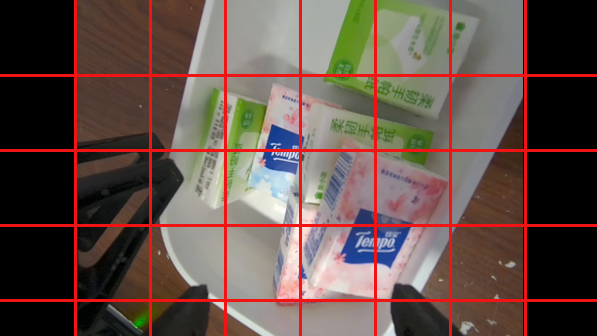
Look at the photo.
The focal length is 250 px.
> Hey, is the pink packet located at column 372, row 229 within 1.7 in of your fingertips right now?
no
